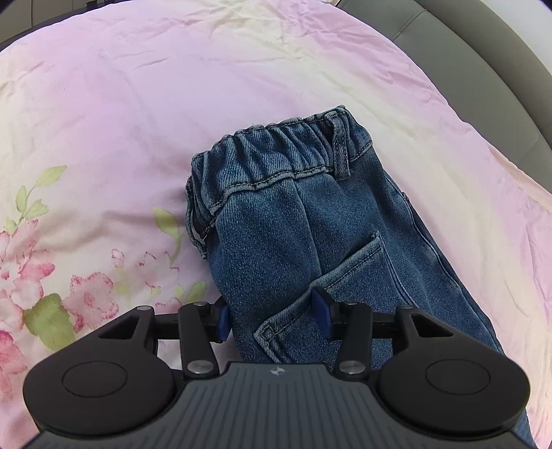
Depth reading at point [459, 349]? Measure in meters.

0.057 m

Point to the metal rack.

not in frame

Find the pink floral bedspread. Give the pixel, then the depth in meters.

[137, 103], 0.187 m

